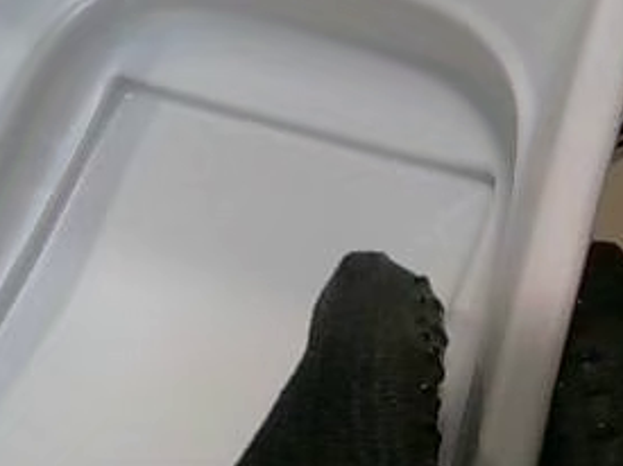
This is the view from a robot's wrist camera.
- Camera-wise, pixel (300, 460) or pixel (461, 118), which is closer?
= pixel (300, 460)
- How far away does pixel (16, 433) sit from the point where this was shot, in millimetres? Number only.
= 136
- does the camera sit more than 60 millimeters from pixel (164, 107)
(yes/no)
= Yes.
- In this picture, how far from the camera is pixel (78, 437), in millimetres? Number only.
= 133
